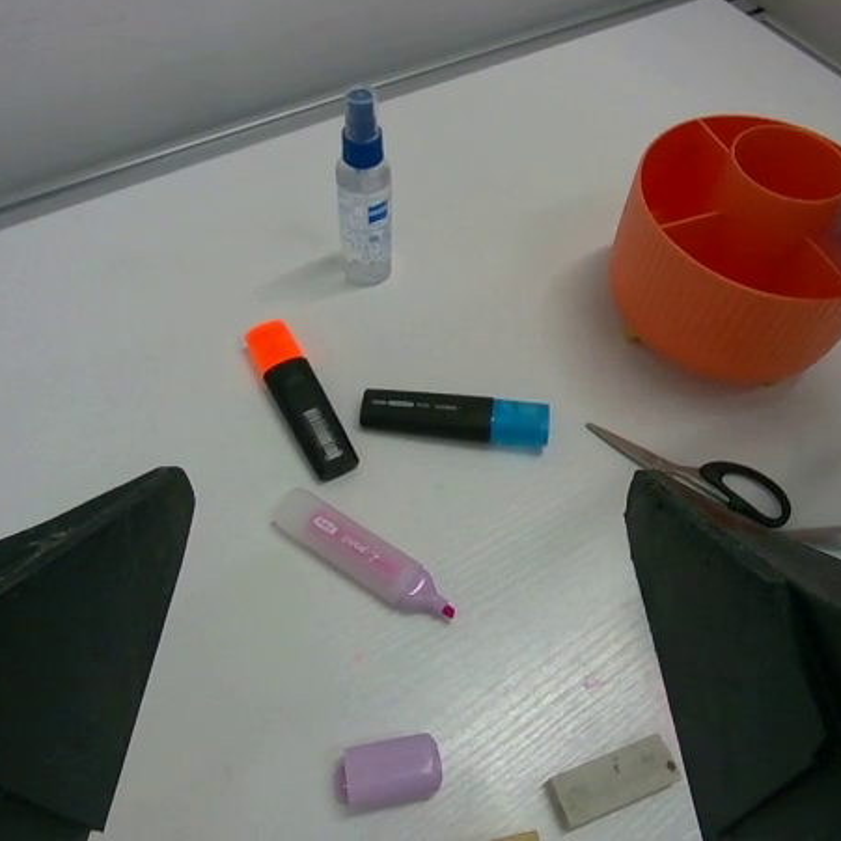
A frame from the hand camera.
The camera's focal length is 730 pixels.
Prompt: Is the small blue-capped bottle @ (364, 174) leftward or rightward of the gripper?
Response: Left.

Prompt: How far does the TCP still need to travel forward to reach the level of the lilac marker @ (340, 541)?
Response: 9.2cm.

Prompt: Which direction and how far sideways to align the fingertips with the blue-capped black marker @ (452, 416)?
Response: Right 1.6cm.

Prompt: Tell me the sideways offset of the orange-capped black marker @ (282, 364) relative to the end effector.
Response: Left 8.0cm.

Prompt: How much lateral travel brings the tool tip in line with the round orange tub @ (724, 282)?
Response: Right 14.9cm.

Prompt: I need to line up with the lilac marker @ (340, 541). How far sideways?
Response: Left 4.0cm.

